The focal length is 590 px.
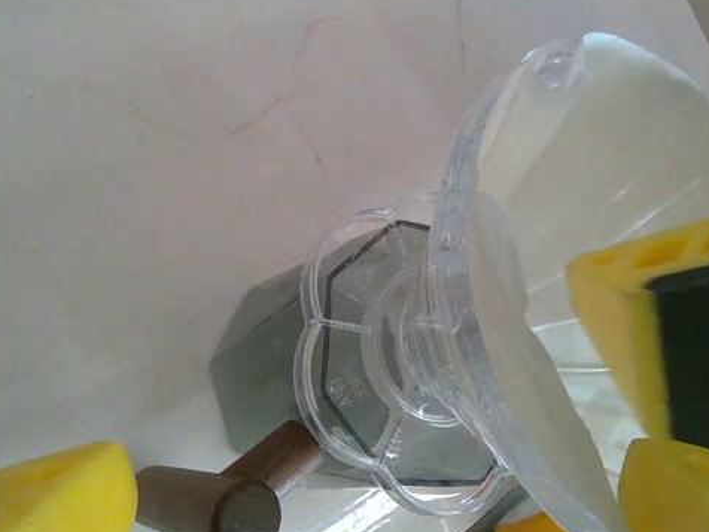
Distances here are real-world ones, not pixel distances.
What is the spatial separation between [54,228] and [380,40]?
0.20m

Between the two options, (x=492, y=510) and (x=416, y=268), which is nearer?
(x=416, y=268)

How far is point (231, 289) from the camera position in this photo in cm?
25.4

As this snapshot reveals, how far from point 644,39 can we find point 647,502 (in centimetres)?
49.0

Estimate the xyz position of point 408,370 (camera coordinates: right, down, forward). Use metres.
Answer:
(0.015, 0.029, 0.165)

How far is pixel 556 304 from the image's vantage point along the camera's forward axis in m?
0.16

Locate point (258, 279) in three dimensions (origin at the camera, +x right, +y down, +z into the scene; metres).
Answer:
(-0.042, 0.006, 0.261)

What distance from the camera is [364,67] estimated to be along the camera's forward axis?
0.32 meters

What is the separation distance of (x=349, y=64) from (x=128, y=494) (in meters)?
0.27

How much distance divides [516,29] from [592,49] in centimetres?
30.6

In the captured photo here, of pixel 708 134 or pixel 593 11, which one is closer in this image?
pixel 708 134

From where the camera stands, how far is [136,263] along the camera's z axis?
0.24m

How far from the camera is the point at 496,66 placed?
37.5 cm

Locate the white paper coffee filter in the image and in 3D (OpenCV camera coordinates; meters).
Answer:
[620, 149], at (0.064, -0.028, 0.138)

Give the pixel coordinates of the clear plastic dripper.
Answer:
[444,270]

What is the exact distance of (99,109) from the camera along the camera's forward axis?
9.68 inches

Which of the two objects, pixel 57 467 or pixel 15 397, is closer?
pixel 57 467

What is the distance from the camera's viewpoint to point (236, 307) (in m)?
0.25

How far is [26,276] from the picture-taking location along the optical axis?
0.22m
